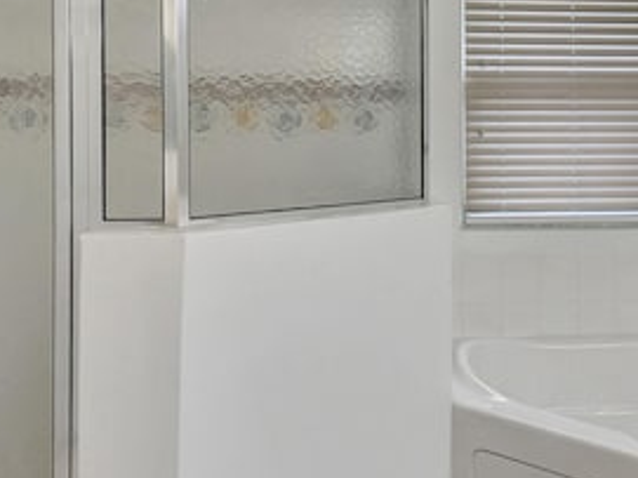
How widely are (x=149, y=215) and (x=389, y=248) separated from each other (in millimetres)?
666

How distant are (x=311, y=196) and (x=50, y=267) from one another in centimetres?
57

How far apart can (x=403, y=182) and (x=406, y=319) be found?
378mm

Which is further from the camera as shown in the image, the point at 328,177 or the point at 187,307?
the point at 328,177

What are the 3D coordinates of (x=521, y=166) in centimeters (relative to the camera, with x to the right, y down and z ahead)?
(76, -27, 274)

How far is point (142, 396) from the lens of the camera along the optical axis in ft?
4.82

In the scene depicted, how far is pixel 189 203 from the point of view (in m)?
1.52

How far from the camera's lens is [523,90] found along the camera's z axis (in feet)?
8.97

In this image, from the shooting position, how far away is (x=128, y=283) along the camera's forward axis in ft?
4.79

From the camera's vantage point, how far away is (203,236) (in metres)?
1.48

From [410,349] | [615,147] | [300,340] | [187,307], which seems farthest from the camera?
[615,147]

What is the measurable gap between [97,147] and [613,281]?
1948mm

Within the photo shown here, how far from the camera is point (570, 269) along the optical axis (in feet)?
8.97

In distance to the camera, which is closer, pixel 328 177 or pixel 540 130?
pixel 328 177

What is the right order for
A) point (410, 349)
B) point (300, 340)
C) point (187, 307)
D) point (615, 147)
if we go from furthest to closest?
point (615, 147) → point (410, 349) → point (300, 340) → point (187, 307)

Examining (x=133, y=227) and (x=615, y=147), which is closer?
(x=133, y=227)

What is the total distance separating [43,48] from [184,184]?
0.42 meters

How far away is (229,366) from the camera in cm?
156

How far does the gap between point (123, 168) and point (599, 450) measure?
1285 millimetres

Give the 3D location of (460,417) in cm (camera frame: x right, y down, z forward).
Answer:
(41, 51, 215)

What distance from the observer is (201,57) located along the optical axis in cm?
156

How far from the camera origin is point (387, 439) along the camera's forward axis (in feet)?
6.49

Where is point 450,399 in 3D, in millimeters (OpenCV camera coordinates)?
(388, 465, 2177)
